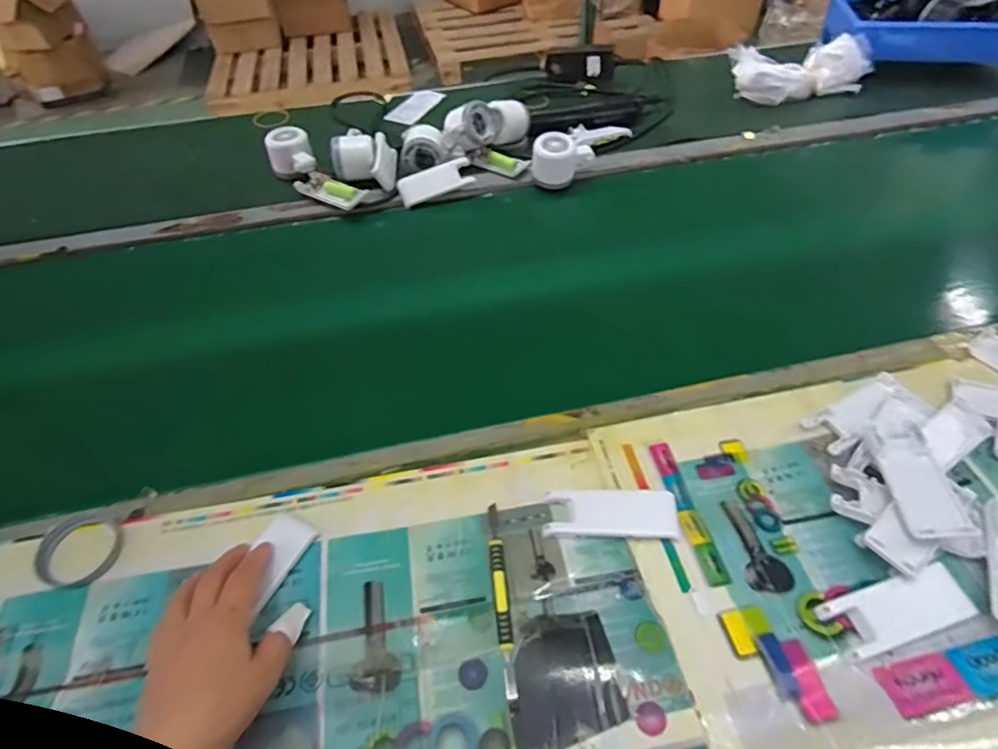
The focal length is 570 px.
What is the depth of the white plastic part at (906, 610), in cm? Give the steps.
Edge pixels: (819, 618), (946, 568)
True size ≈ 9.4 cm
Size in pixels = sqrt((946 - 819)^2 + (618 - 568)^2) = 136 px
Distance from the camera = focal length * true size / size in pixels = 570 * 9.4 / 136 = 39.4 cm
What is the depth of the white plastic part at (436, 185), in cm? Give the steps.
Edge pixels: (398, 191), (470, 162)
True size ≈ 10.7 cm
Size in pixels = sqrt((470 - 398)^2 + (191 - 162)^2) = 78 px
Distance from the camera = focal length * true size / size in pixels = 570 * 10.7 / 78 = 78.2 cm
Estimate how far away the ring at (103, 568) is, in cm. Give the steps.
Edge pixels: (35, 551), (121, 551)
True size ≈ 6.7 cm
Size in pixels = 121 - 35 = 86 px
Distance from the camera = focal length * true size / size in pixels = 570 * 6.7 / 86 = 44.4 cm
